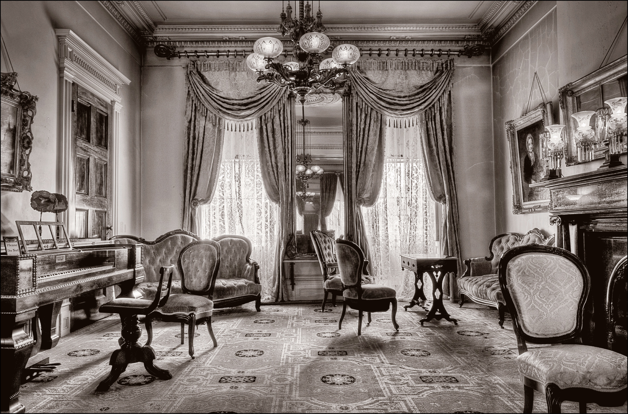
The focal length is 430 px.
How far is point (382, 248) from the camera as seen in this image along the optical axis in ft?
20.7

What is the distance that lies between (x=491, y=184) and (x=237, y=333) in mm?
4329

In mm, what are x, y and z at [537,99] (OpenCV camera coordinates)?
(2714, -1302, 5223)

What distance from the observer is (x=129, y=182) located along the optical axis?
19.5 ft

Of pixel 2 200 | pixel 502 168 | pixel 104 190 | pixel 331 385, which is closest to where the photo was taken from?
pixel 331 385

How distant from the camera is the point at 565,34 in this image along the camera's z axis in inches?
169

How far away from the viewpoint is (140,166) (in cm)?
630

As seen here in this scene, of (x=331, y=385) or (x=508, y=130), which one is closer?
(x=331, y=385)

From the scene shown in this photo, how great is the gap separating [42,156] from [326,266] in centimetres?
330

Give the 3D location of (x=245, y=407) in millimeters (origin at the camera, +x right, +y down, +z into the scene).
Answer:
(-399, 1164, 2488)

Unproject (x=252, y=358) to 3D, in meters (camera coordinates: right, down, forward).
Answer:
(-0.50, 1.22, 3.46)

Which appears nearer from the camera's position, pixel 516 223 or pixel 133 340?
pixel 133 340

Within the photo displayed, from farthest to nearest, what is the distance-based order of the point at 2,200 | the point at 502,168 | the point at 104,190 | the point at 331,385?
the point at 502,168 > the point at 104,190 > the point at 2,200 > the point at 331,385

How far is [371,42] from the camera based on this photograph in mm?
6387

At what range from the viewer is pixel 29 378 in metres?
2.96

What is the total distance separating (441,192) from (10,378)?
546cm

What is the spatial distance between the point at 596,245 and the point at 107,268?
157 inches

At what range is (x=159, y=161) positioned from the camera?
6.33 metres

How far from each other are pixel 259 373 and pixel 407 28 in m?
5.19

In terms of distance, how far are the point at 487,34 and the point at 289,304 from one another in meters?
4.86

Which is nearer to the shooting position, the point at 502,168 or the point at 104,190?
the point at 104,190

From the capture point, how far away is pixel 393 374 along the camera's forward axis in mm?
3064

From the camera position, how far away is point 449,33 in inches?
249
